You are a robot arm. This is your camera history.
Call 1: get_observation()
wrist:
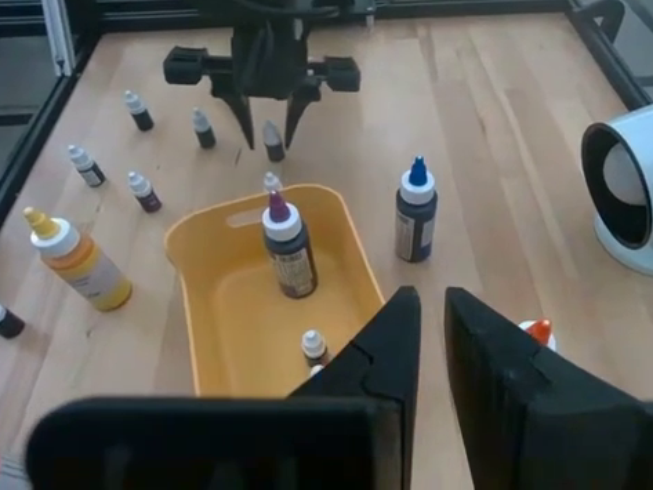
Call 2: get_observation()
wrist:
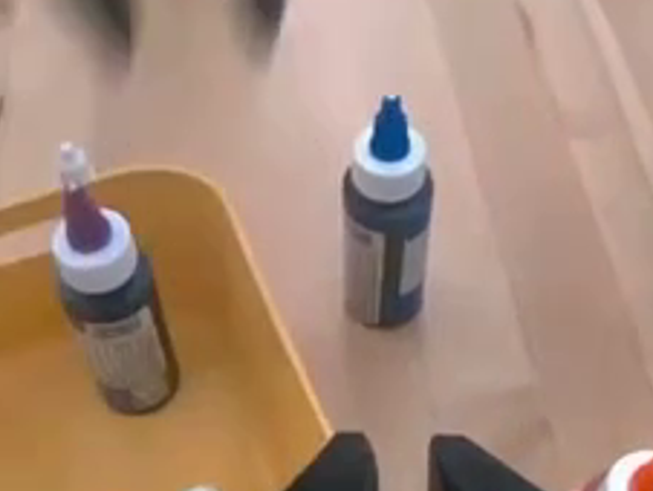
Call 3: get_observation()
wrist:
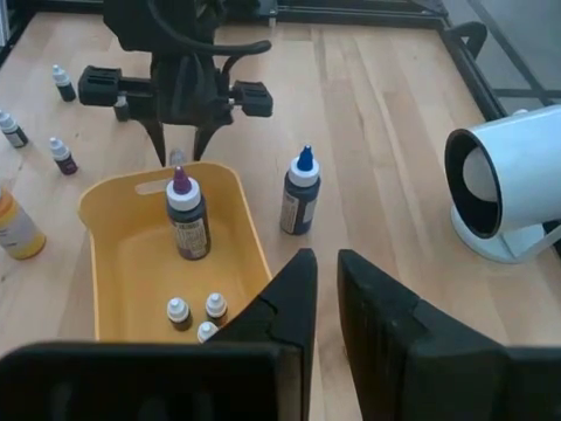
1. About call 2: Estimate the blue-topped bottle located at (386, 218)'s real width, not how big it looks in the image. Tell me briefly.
The real width of the blue-topped bottle located at (386, 218) is roughly 0.033 m.
